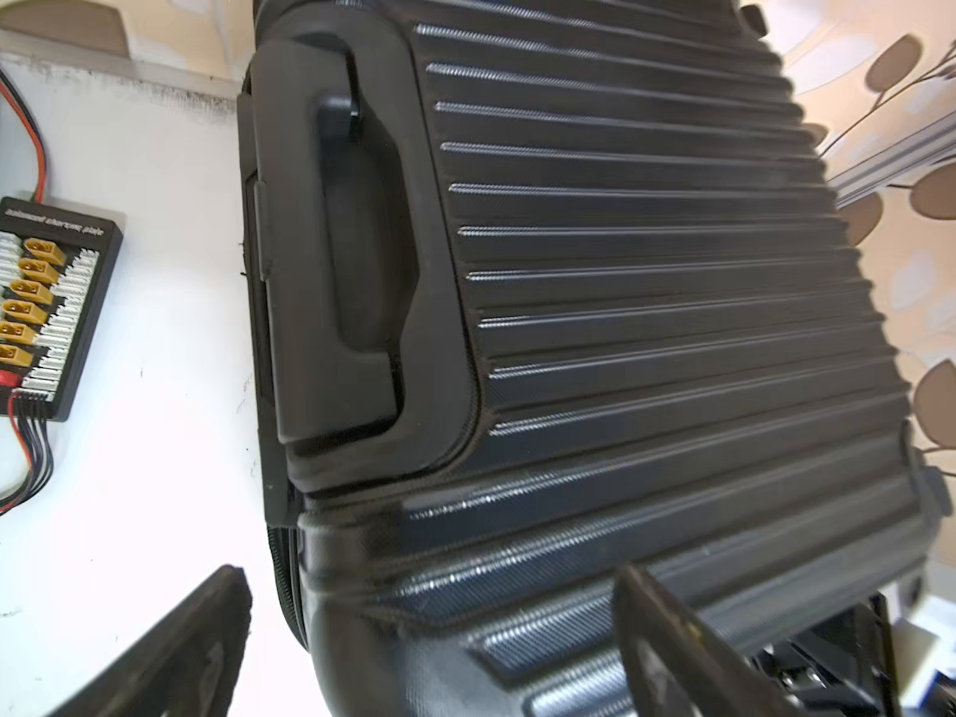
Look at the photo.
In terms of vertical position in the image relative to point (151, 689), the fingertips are further up.
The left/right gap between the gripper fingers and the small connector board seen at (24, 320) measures 27.1 centimeters to the left.
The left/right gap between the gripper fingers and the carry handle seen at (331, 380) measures 3.5 centimeters to the left.
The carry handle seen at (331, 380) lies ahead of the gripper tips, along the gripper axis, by 6.1 centimeters.
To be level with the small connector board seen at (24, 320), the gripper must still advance 18.6 centimeters.
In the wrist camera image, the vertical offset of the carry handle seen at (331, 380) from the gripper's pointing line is 1.7 centimeters up.
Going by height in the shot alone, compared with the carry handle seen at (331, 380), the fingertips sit lower.
